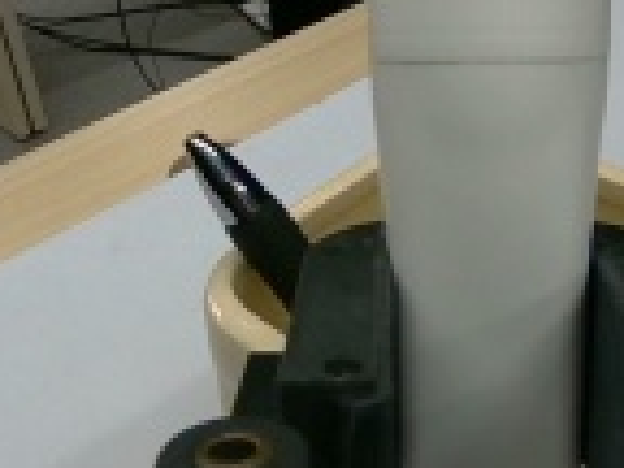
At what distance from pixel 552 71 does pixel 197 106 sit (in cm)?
42.8

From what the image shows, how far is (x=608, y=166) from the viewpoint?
191mm

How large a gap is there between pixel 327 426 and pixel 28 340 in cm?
27.7

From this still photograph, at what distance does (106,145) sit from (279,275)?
32.1cm

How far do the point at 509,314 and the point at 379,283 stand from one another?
0.01 metres

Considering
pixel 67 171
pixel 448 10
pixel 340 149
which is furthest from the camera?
pixel 67 171

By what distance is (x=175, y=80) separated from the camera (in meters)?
1.96

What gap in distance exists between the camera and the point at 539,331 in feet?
0.30

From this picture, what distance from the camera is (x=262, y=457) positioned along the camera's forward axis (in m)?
0.07

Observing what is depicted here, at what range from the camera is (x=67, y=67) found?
2061 millimetres

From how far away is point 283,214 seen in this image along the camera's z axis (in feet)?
0.56

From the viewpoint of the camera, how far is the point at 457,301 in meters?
0.09

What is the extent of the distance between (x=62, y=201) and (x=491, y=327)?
1.222 feet

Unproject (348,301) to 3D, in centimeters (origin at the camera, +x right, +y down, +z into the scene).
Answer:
(0.4, 0.6, 8.8)

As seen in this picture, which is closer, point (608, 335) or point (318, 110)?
point (608, 335)

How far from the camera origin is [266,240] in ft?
0.56

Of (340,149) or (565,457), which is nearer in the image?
(565,457)

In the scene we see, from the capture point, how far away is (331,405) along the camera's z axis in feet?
0.24

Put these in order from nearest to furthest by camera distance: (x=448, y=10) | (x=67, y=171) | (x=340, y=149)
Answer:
(x=448, y=10), (x=340, y=149), (x=67, y=171)

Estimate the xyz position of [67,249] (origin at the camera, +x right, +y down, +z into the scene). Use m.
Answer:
(-0.093, 0.006, 0.372)

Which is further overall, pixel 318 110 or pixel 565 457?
pixel 318 110

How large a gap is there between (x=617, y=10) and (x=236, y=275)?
0.40 metres

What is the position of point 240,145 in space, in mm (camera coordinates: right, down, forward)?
(-31, -40, 425)
